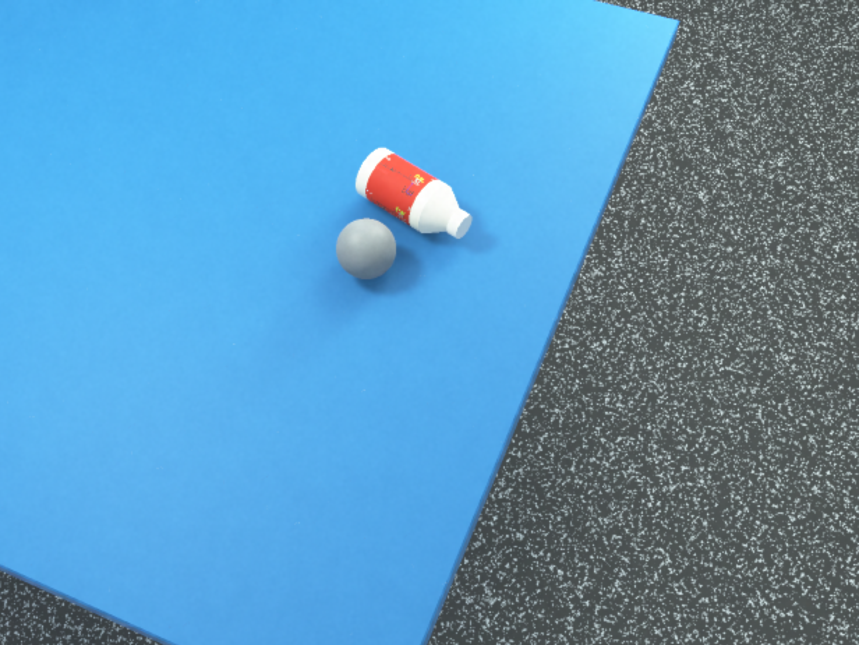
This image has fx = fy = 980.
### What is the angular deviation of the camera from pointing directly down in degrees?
Approx. 32°

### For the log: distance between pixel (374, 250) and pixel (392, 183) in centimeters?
Approx. 9.4 cm

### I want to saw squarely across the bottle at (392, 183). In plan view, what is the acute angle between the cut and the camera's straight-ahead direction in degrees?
Approx. 39°

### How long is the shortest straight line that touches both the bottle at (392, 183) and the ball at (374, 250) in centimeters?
Approx. 2.7 cm

